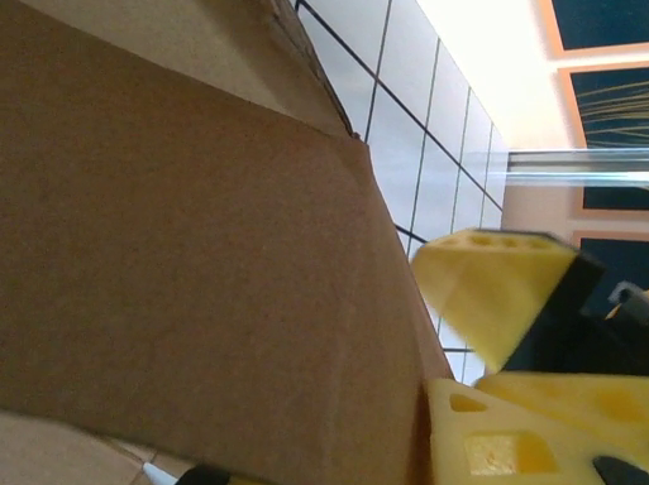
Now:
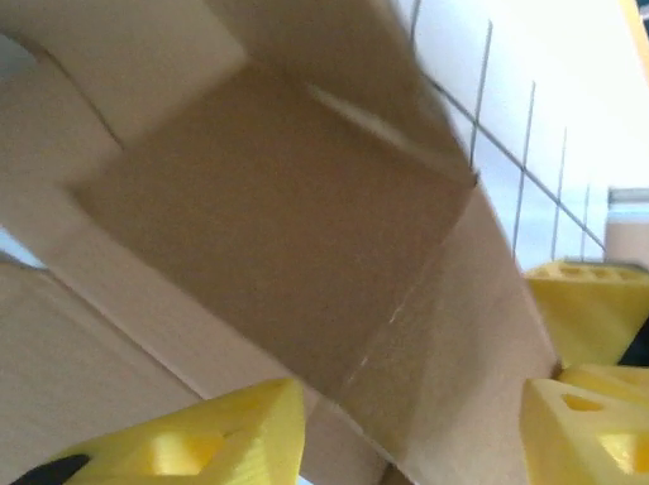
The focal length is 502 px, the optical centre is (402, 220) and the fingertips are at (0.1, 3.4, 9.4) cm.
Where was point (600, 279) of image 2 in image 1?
[509, 248]
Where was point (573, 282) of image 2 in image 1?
[482, 251]
